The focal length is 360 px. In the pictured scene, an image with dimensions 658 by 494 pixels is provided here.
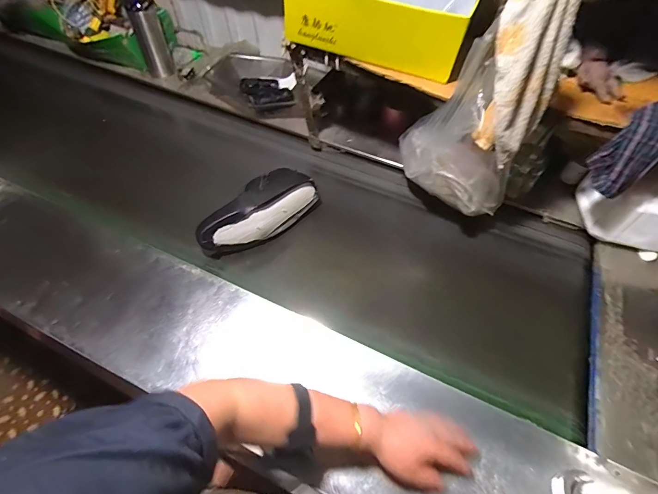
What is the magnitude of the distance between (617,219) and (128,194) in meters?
1.476

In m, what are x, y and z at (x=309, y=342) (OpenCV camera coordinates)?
(-0.035, 0.170, 0.630)

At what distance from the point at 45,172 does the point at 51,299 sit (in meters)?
0.696

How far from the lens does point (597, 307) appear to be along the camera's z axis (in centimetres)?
70.2

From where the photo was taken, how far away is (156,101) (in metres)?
1.081

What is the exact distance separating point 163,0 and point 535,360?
4.827 feet

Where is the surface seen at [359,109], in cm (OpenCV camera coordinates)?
(8.8, -39.3, 101.8)

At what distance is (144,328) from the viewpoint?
632mm

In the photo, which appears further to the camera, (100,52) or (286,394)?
(100,52)

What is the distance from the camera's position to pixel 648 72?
651mm

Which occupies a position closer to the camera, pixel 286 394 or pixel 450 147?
pixel 286 394

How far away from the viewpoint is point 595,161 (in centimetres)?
62.7

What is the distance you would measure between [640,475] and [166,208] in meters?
1.537

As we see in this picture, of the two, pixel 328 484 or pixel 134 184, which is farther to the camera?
pixel 134 184

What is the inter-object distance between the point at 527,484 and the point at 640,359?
328mm

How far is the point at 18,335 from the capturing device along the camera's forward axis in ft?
4.594

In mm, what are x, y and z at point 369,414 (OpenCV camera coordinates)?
(55, 229, 488)

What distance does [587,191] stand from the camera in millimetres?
822

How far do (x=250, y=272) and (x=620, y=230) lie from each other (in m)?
0.801

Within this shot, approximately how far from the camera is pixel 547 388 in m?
0.710

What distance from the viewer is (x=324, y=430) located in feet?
1.433

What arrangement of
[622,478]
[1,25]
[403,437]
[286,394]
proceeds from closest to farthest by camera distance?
[286,394] → [403,437] → [622,478] → [1,25]

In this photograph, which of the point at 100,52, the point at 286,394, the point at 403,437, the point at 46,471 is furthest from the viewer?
the point at 100,52
